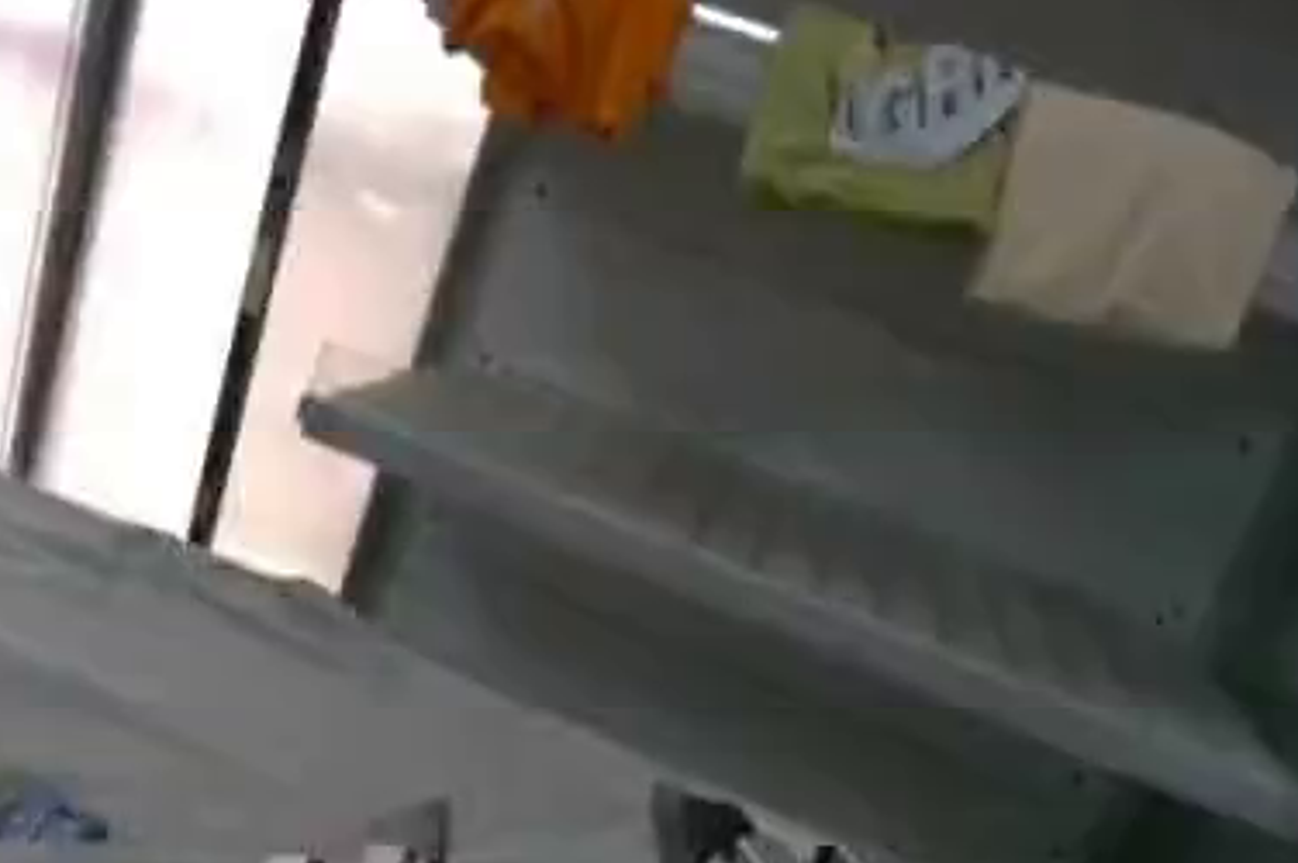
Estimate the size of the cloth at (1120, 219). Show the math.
True size: about 18.6 cm
Opposite edges: (1006, 187), (1265, 261)
Apparent size = sqrt((1265 - 1006)^2 + (261 - 187)^2) = 269 px
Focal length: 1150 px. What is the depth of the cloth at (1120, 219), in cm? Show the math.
Depth = focal length * true size / apparent size = 1150 * 18.6 / 269 = 79.5 cm
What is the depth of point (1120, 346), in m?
1.158
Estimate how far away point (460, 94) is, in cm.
147.4
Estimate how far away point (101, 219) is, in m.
1.689
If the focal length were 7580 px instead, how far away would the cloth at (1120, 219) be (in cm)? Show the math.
Depth = focal length * true size / apparent size = 7580 * 18.6 / 269 = 524.1 cm
